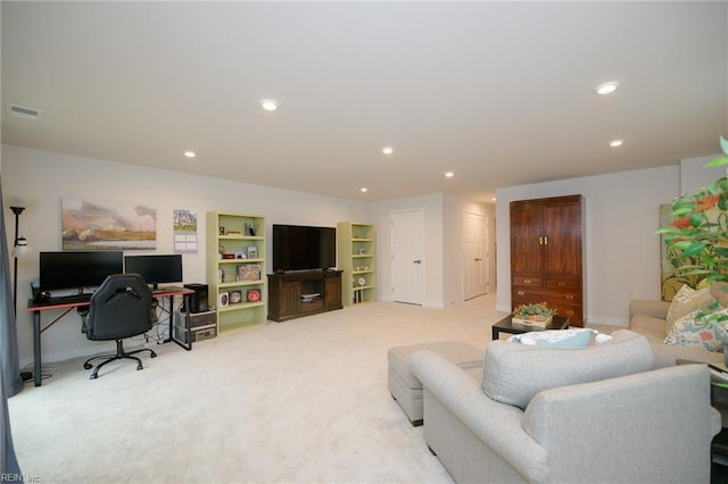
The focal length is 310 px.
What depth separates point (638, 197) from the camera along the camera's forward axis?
4.68 m

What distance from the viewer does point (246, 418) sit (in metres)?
2.32

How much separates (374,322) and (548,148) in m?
3.51

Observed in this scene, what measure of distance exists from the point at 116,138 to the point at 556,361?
4.10 m

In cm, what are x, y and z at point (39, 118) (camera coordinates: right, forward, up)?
(-278, 266, 106)

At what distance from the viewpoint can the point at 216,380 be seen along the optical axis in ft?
9.82

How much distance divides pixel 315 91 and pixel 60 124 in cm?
245

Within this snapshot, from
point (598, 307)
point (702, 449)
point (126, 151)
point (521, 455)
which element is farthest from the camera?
point (598, 307)

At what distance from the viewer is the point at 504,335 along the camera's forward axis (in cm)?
427

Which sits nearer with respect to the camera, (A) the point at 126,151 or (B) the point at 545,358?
(B) the point at 545,358

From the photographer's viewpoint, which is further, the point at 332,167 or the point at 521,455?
the point at 332,167

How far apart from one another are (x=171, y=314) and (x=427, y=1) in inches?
182

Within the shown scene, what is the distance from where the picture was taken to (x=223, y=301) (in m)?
4.80

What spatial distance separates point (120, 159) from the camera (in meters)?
3.92

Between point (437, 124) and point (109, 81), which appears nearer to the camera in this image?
point (109, 81)

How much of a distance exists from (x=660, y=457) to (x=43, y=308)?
4512mm

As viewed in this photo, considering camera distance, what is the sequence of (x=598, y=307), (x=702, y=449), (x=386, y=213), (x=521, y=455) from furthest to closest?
(x=386, y=213), (x=598, y=307), (x=702, y=449), (x=521, y=455)

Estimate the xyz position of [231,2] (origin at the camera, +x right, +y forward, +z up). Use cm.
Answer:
(-61, 143, 110)

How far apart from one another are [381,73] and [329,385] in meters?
2.57

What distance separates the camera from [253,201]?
5.44 meters

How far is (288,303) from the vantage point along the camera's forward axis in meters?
5.36

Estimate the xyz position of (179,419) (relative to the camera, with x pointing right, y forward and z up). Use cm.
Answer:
(-138, 232, -133)

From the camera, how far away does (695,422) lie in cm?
135
